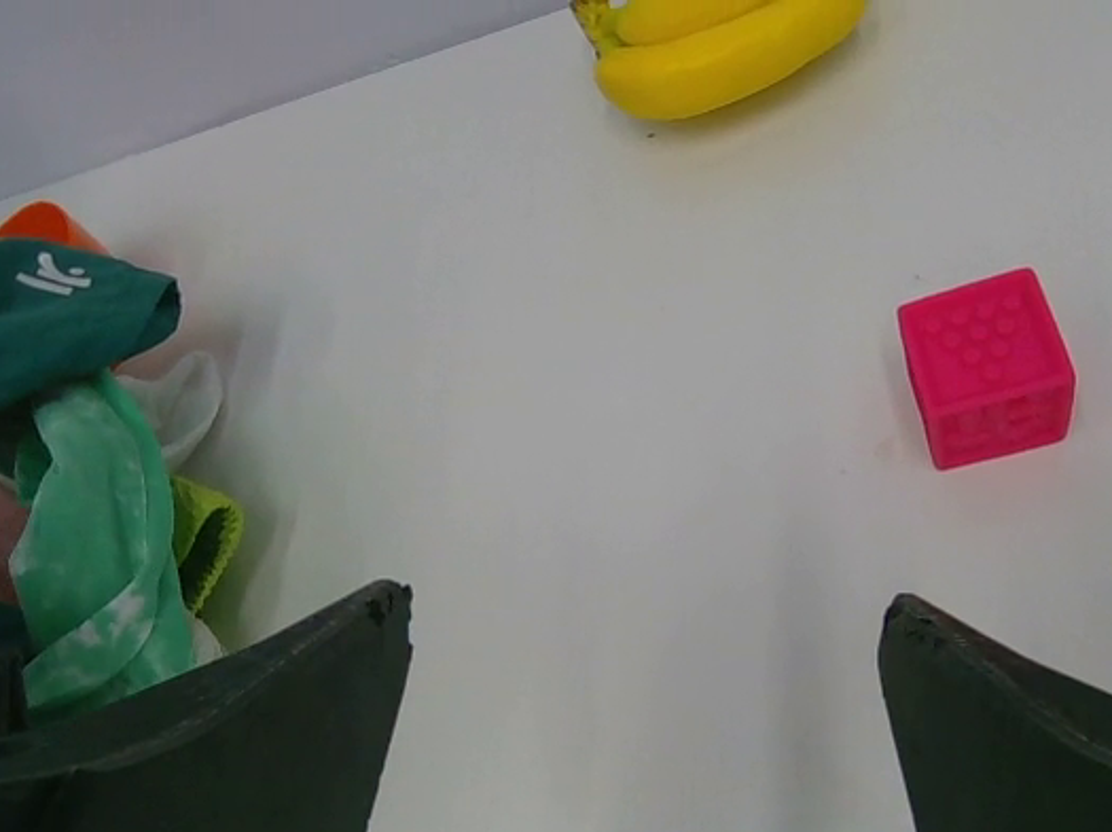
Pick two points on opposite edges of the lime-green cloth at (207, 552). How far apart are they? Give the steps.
Actual size ≈ 6.1 cm
Endpoints: (207, 487), (207, 598)
Size in the image = 598 - 487 = 111 px
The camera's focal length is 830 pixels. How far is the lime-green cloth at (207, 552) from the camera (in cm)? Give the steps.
Depth = focal length · actual size / size in the image = 830 · 6.1 / 111 = 45.6 cm
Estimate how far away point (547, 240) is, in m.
0.49
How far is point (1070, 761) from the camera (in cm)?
8.0
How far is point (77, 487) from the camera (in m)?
0.41
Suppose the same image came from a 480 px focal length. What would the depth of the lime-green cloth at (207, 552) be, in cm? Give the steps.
Depth = focal length · actual size / size in the image = 480 · 6.1 / 111 = 26.4 cm
